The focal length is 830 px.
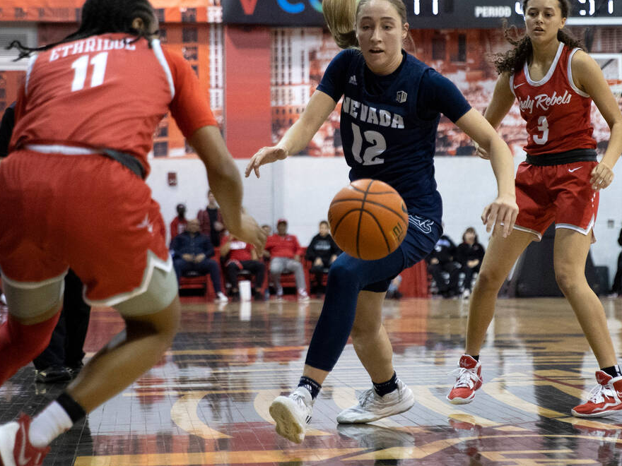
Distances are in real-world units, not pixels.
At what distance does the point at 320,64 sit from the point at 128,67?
52.6 ft

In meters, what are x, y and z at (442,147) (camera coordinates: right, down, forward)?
(2.83, -1.84, 18.12)

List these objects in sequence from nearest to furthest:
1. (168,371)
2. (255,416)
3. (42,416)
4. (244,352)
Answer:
(42,416) → (255,416) → (168,371) → (244,352)

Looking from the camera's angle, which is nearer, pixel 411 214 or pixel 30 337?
pixel 30 337

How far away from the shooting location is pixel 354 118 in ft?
12.1

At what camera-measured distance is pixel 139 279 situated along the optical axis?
2294 mm

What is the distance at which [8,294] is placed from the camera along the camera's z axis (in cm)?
243

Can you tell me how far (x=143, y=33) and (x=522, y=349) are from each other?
492 centimetres

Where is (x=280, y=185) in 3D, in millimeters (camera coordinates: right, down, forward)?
(-660, -1021, 17699)

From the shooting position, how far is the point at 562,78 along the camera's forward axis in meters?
4.34

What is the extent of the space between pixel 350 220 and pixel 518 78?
1.75 m

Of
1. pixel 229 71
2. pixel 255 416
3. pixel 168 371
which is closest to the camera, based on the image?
pixel 255 416

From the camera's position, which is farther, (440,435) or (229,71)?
(229,71)

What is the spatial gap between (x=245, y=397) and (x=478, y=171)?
1451cm

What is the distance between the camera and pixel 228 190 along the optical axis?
2.58m

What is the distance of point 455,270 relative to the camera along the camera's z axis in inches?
628

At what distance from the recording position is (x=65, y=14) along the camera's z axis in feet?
55.9

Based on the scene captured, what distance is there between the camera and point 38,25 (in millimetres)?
17342

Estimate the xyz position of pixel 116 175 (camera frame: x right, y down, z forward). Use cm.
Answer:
(-54, -16, 227)

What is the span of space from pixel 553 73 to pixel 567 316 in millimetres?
6584

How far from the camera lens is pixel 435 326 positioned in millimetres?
9030

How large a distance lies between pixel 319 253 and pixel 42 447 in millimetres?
13310

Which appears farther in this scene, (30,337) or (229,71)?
(229,71)
